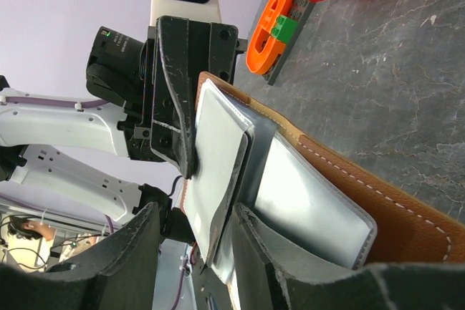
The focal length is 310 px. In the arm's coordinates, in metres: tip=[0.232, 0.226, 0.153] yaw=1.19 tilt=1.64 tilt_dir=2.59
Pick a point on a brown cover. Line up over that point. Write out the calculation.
Brown cover: at (422, 236)
Going straight down, the gripper lands at: (419, 272)
Offset right in the image ≈ 0.063 m
Offset up in the image ≈ -0.050 m (as if seen from straight overhead; perspective puts the point's pixel above the landing spot)
Image right, in the arm's axes = (cos(yaw), sin(yaw)) = (cos(1.19), sin(1.19)) = (0.372, 0.928)
Image up, in the arm's axes = (-sin(yaw), cos(yaw)) = (-0.928, 0.372)
Move = offset right × image right + offset up × image up = 0.063 × (0.372, 0.928) + (-0.050) × (-0.928, 0.372) = (0.070, 0.040) m
Target = tip + move = (0.232, 0.226) + (0.070, 0.040) = (0.302, 0.266) m
Length of the move = √(0.070² + 0.040²) = 0.081 m
Lined up already (within 0.02 m)? 0.081 ≥ 0.02, so no
